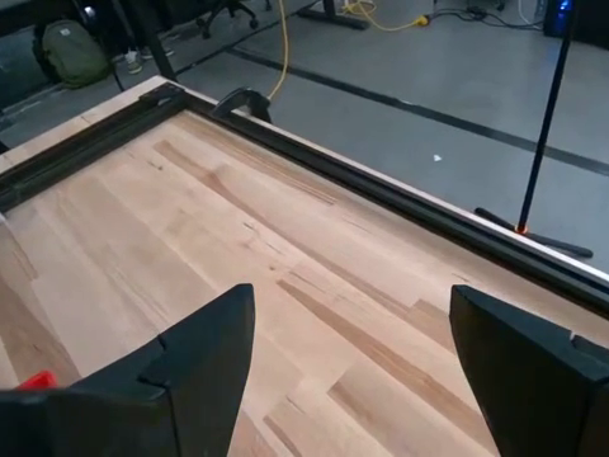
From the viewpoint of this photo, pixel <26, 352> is 0.40 m away.
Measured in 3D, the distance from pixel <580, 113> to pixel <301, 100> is 1.51 m.
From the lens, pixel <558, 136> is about 1.87 m away.
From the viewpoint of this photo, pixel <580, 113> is 1.96 m away.
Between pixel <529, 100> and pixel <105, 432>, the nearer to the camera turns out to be pixel <105, 432>.
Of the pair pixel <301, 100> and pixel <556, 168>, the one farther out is pixel <301, 100>.
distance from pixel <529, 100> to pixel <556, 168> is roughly 0.57 m
